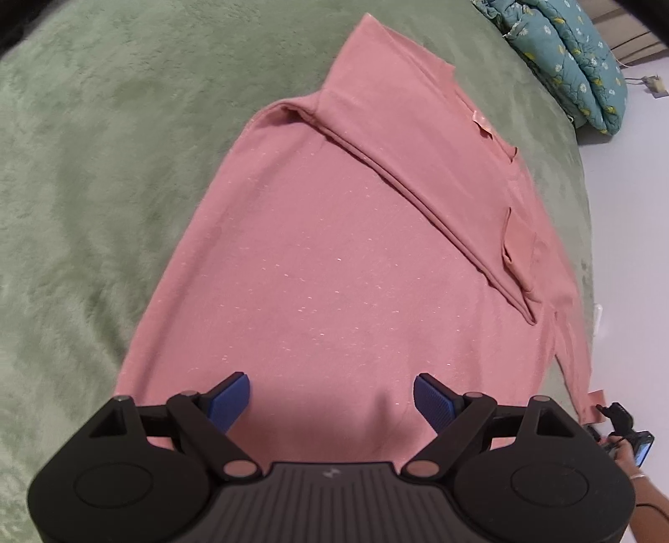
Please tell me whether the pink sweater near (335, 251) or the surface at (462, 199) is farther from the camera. The surface at (462, 199)
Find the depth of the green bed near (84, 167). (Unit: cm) 13.0 centimeters
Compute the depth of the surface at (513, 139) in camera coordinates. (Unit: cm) 39.7 centimeters
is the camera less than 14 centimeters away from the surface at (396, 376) No
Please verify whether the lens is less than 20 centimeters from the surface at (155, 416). Yes
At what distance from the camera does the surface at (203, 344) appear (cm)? 16.2 centimeters
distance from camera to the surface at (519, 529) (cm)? 3.7 centimeters
